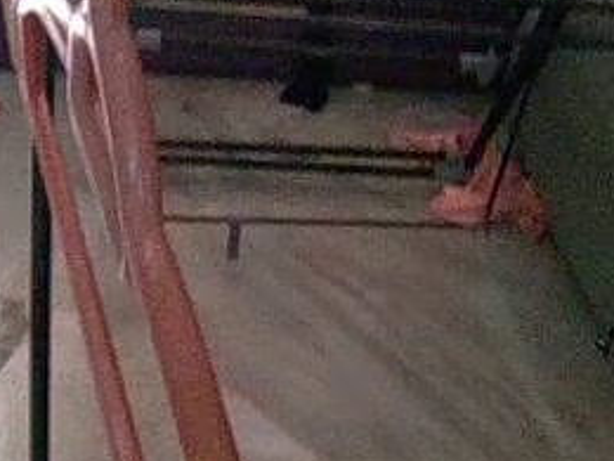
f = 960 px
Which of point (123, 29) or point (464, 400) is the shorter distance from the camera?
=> point (123, 29)
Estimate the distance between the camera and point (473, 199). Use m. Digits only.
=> 1.47
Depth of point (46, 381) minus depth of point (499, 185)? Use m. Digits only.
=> -0.55
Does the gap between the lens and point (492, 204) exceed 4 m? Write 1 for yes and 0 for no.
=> 0
